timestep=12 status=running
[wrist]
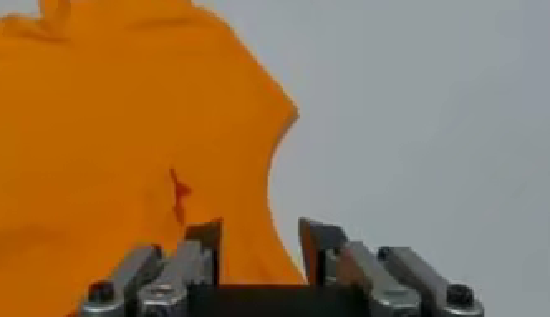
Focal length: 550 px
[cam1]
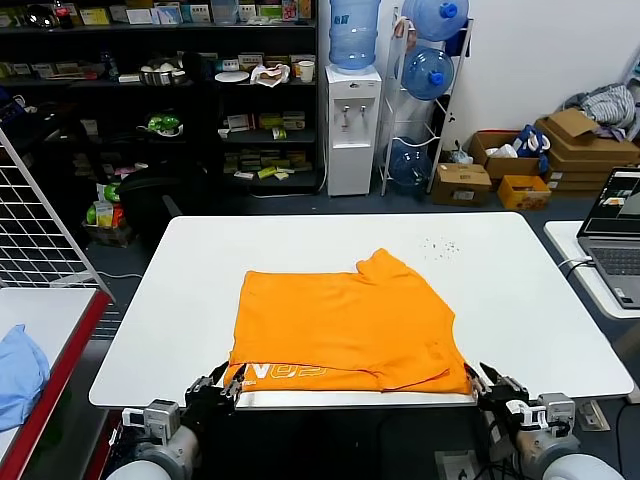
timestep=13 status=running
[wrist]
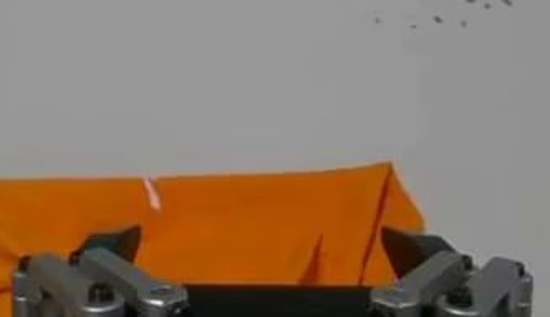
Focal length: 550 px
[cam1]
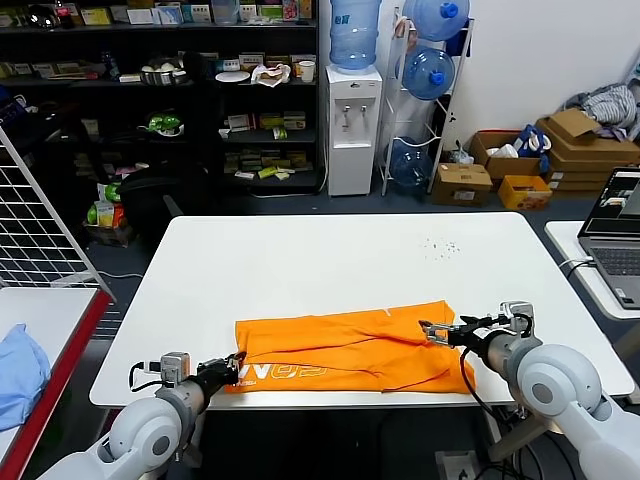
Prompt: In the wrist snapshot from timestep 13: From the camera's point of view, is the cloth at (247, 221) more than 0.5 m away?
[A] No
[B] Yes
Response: A

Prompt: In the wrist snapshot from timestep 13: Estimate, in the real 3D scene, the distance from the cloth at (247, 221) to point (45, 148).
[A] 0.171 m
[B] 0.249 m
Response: A

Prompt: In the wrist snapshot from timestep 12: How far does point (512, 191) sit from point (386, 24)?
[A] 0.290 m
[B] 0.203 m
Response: B

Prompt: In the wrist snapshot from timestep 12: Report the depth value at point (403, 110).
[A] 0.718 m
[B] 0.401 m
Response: B

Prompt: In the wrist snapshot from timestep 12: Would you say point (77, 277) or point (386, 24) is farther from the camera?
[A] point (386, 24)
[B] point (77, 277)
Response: A

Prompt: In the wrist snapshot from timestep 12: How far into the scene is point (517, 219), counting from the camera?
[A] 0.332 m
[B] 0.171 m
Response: A

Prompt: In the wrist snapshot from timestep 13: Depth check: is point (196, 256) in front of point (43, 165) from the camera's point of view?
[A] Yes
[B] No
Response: A

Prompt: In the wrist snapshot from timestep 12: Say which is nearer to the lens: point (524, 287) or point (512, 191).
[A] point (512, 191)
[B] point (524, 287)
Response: B

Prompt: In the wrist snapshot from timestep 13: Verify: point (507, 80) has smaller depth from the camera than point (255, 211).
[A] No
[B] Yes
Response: A

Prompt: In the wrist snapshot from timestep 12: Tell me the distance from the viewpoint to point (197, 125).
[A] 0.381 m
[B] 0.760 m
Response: A

